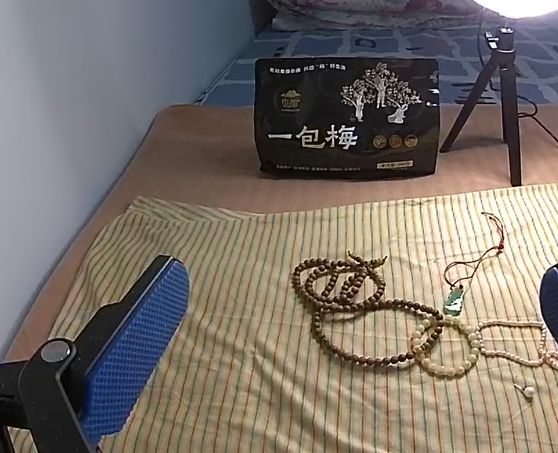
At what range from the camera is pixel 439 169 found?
0.545 meters

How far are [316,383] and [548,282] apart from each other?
0.266 m

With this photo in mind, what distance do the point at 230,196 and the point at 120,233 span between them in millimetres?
149

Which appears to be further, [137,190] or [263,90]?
[137,190]

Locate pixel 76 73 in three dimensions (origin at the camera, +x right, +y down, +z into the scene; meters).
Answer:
(-0.274, -0.182, 0.489)

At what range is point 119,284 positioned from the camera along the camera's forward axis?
1.419 feet

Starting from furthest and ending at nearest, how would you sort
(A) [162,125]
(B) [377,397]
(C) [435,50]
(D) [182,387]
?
1. (C) [435,50]
2. (A) [162,125]
3. (D) [182,387]
4. (B) [377,397]

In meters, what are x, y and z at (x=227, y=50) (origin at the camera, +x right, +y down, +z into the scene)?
(-0.145, -0.449, 1.036)

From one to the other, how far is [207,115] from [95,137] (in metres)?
0.229

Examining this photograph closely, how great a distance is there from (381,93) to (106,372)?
1.620 feet

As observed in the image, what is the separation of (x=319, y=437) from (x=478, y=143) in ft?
1.596

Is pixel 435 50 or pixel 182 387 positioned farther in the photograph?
pixel 435 50

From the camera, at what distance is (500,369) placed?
0.306 metres

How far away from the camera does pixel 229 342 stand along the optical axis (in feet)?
1.218

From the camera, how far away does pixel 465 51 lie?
37.72 inches

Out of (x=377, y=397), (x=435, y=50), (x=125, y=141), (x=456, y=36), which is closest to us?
(x=377, y=397)

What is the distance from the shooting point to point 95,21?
1.648ft

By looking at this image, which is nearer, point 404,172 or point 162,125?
point 404,172

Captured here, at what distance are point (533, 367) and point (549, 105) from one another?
566mm

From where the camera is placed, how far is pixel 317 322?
0.374 metres

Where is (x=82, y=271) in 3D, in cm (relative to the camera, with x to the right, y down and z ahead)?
(-22.4, 5.9, 45.0)

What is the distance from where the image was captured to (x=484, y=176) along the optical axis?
51.9 cm

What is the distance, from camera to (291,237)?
0.470 meters
